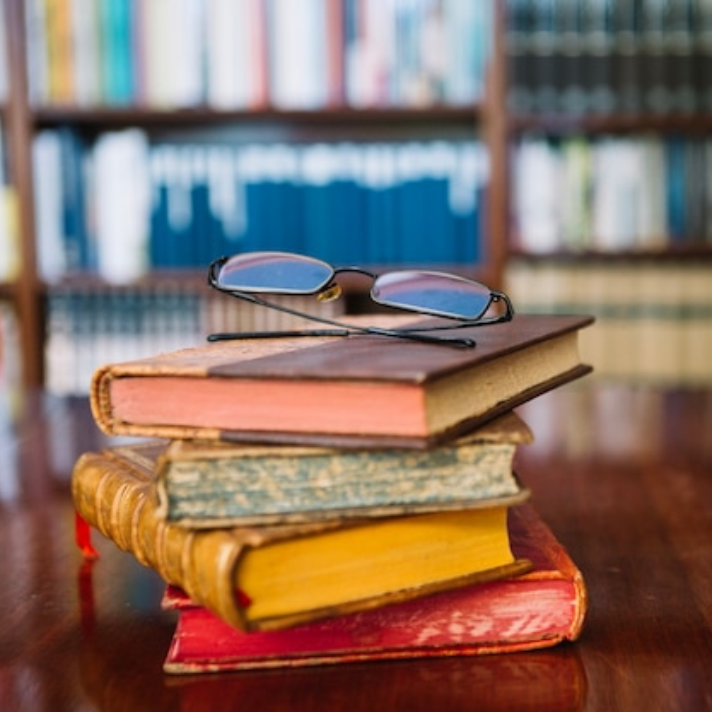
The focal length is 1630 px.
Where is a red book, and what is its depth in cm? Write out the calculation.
Location: (410, 620)
Edge pixels: (168, 658), (584, 589)
Size in pixels = sqrt((584 - 168)^2 + (658 - 589)^2) = 422 px
True size ≈ 17.4 cm
Depth = focal length * true size / size in pixels = 1630 * 17.4 / 422 = 67.2 cm
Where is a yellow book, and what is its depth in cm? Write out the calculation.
Location: (294, 550)
Edge pixels: (79, 513), (523, 571)
Size in pixels = sqrt((523 - 79)^2 + (571 - 513)^2) = 448 px
True size ≈ 18.0 cm
Depth = focal length * true size / size in pixels = 1630 * 18.0 / 448 = 65.5 cm
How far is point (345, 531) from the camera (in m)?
0.651
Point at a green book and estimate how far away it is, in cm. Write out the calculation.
Location: (326, 478)
Edge pixels: (156, 485), (511, 468)
Size in pixels = sqrt((511 - 156)^2 + (485 - 468)^2) = 355 px
True size ≈ 14.0 cm
Depth = focal length * true size / size in pixels = 1630 * 14.0 / 355 = 64.3 cm
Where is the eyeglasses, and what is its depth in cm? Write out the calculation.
Location: (383, 291)
Edge pixels: (212, 280), (513, 311)
Size in pixels = sqrt((513 - 212)^2 + (311 - 280)^2) = 303 px
True size ≈ 14.0 cm
Depth = focal length * true size / size in pixels = 1630 * 14.0 / 303 = 75.3 cm
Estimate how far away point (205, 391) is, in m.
0.668
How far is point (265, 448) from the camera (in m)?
0.644
